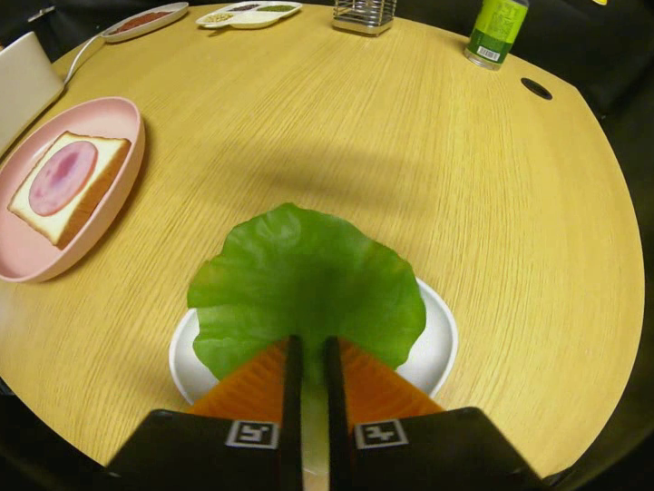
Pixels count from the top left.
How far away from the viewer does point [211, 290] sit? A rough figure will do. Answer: Roughly 15 cm
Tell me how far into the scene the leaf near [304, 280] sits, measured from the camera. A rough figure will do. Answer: Roughly 15 cm
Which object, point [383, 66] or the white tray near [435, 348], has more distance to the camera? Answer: Point [383, 66]
